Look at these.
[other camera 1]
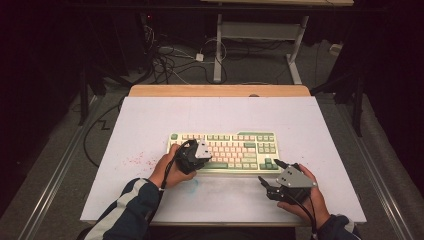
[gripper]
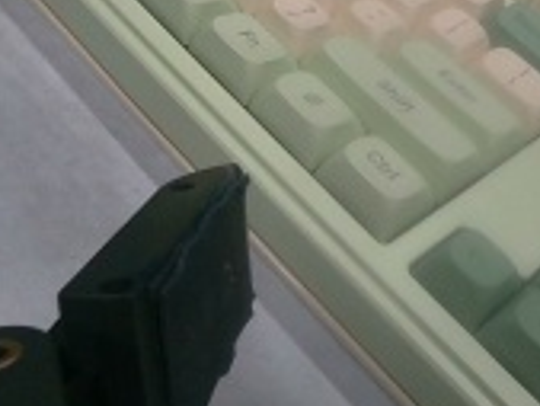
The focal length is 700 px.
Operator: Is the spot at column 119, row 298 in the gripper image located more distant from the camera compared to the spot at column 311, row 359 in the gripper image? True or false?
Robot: False
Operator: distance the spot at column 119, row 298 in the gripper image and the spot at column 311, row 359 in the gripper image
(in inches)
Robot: 3.5
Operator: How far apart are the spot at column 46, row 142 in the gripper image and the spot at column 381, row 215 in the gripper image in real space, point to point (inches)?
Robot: 3.2
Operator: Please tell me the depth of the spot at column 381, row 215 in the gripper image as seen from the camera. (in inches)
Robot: 5.8
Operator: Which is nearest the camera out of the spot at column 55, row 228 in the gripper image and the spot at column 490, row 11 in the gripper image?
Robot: spot at column 55, row 228 in the gripper image
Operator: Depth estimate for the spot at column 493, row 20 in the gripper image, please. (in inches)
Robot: 7.6
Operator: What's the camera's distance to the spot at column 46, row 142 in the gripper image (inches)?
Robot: 6.9
